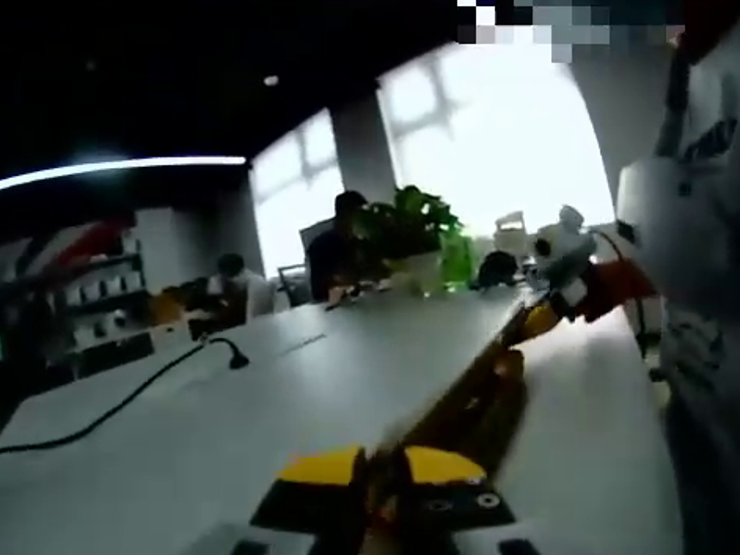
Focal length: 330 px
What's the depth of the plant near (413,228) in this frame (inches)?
42.0 inches
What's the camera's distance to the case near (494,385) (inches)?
9.8 inches
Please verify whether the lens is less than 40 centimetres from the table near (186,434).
yes
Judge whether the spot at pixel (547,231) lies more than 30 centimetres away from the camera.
yes
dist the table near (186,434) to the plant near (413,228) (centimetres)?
91.3 centimetres
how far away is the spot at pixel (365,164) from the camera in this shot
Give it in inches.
125.3 inches
